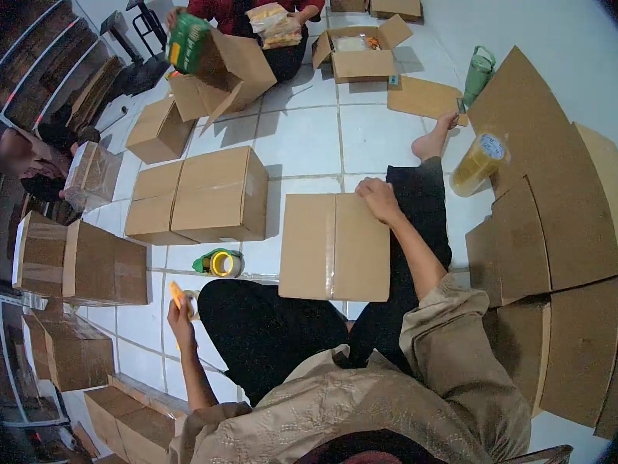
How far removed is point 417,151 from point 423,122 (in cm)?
16.8

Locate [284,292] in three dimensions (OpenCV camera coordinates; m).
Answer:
(-0.050, 0.125, 0.481)

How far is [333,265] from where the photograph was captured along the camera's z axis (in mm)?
475

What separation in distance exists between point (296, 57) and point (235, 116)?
0.40 metres

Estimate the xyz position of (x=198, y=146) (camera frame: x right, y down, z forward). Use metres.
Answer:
(-0.448, -0.344, 0.841)

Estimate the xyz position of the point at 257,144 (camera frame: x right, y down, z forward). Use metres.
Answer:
(-0.187, -0.314, 0.807)

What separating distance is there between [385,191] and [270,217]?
38.8cm

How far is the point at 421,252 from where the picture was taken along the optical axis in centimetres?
37.7

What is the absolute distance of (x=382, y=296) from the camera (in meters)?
0.45

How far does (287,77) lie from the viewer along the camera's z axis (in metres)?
0.88

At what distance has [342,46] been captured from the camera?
0.75 m

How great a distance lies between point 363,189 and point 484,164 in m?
0.35

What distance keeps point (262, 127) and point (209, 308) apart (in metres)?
0.66

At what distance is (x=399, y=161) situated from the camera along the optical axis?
2.301ft

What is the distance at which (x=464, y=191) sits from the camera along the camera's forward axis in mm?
606

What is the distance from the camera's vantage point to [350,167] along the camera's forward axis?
0.72 meters

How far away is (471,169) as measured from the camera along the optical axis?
0.51 metres

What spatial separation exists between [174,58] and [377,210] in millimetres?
814
